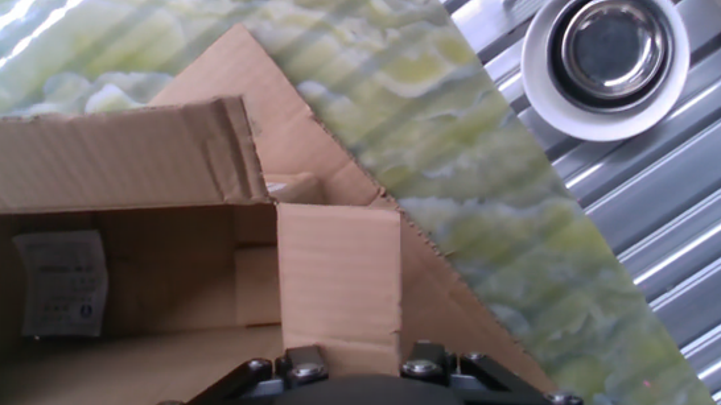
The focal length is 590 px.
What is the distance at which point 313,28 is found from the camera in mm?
396

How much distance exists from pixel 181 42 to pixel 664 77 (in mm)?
312

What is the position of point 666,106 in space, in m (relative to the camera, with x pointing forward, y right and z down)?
(0.362, 0.188, -0.059)

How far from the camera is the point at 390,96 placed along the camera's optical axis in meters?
0.396

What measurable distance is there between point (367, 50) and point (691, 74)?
21.0 cm

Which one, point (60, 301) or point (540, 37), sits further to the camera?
point (60, 301)

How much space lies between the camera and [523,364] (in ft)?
1.333

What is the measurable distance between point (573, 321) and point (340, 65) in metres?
0.234

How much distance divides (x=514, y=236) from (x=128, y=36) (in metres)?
0.294

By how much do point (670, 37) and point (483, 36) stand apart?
0.112 meters

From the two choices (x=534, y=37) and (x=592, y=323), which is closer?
(x=534, y=37)

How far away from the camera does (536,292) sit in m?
0.403

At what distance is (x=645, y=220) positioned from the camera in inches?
15.49

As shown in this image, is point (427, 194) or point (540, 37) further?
point (427, 194)

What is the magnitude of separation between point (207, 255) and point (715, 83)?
13.77 inches

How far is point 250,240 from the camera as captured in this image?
0.401m

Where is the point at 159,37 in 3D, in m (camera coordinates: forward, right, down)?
(0.406, -0.136, -0.112)

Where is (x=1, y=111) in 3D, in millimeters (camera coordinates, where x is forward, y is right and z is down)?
(422, -250, -64)

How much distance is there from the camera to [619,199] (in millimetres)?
393

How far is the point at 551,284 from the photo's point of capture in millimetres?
402

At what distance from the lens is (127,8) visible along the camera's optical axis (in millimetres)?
406
